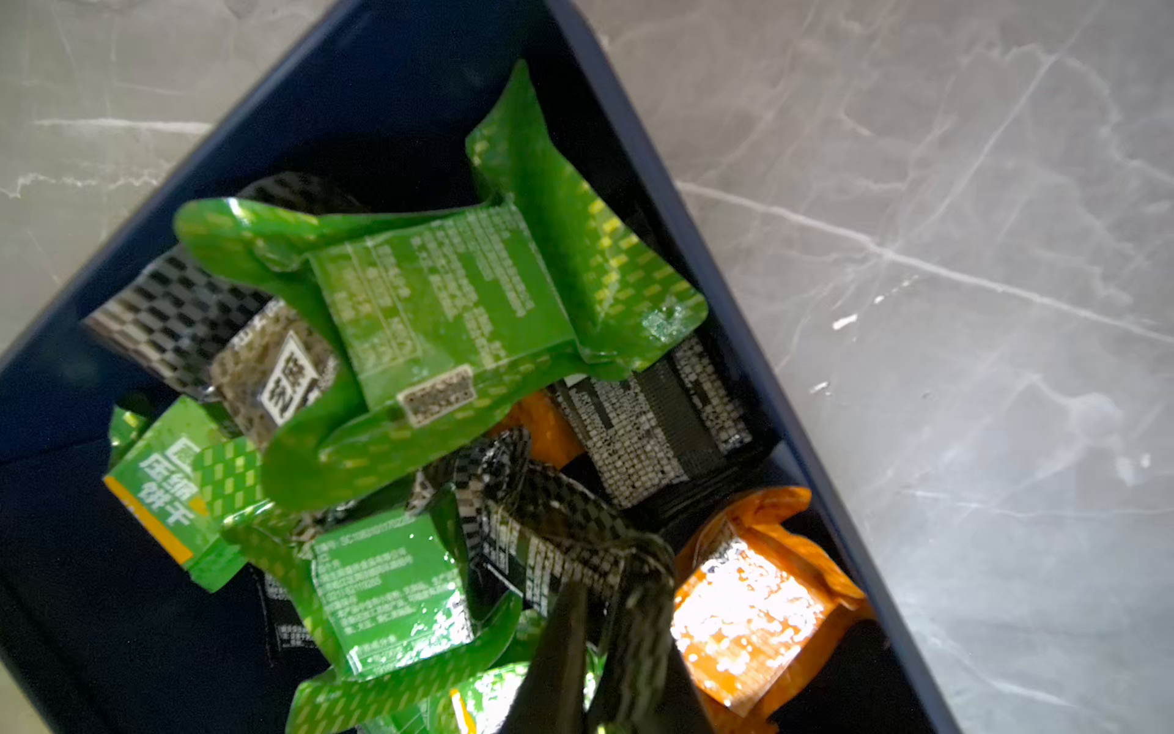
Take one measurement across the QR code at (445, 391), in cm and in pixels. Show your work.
Actual span ≈ 1.2 cm
Edge pixels: (405, 412), (472, 379)
Span in pixels = sqrt((472 - 405)^2 + (412 - 379)^2) = 75 px
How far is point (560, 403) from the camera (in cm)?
10.5
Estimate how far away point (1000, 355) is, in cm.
10.6
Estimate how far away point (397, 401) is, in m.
0.07
